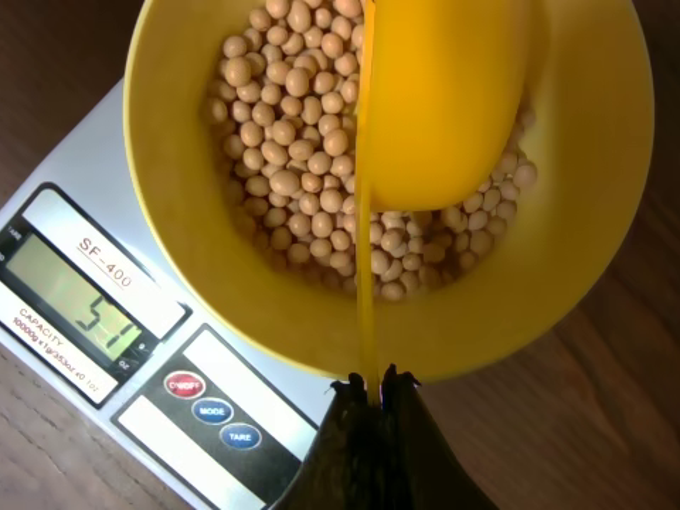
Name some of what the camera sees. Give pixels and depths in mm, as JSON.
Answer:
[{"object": "pale yellow bowl", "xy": [578, 269], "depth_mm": 111}, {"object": "bright yellow scoop", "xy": [451, 99], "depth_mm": 93}]

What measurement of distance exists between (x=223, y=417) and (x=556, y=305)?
4.97 inches

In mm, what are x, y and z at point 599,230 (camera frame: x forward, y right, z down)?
(110, 64, -6)

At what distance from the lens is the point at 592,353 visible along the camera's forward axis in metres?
0.195

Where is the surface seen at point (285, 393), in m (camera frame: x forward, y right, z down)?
(0.172, -0.020, 0.051)

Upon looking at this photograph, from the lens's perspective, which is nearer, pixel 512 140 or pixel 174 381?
pixel 512 140

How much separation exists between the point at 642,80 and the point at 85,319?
18.7 cm

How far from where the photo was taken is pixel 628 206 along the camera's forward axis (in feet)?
0.341

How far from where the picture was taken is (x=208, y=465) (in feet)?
0.587

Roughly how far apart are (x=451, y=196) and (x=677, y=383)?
0.558 feet

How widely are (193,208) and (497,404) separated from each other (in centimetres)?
15.3

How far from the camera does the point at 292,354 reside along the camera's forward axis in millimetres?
106

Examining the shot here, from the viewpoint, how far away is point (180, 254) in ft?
0.346

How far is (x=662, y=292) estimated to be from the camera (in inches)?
7.61

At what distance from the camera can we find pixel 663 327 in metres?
0.195

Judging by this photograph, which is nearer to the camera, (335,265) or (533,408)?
(335,265)

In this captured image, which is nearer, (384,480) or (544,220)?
(384,480)

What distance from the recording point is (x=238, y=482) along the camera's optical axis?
0.589ft
